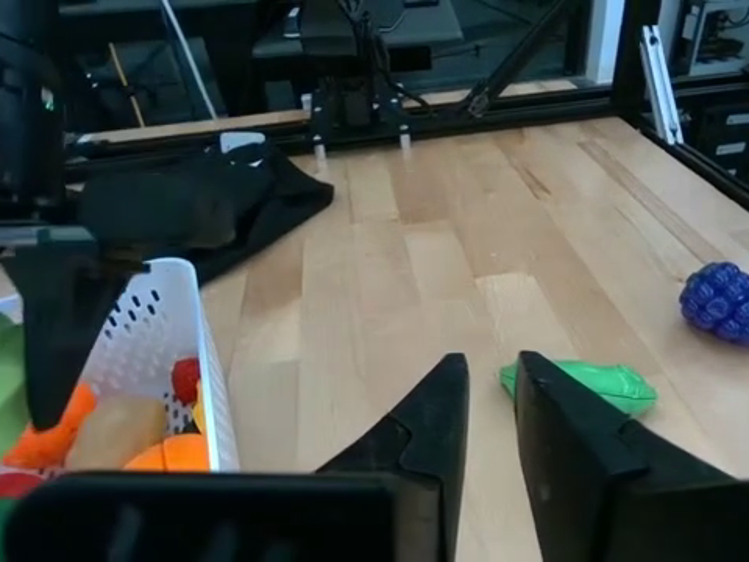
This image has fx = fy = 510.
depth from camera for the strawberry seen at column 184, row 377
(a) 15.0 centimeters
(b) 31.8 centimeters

b

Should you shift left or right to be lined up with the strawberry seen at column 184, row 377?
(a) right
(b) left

b

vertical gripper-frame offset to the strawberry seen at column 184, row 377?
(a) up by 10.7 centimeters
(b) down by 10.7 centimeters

b

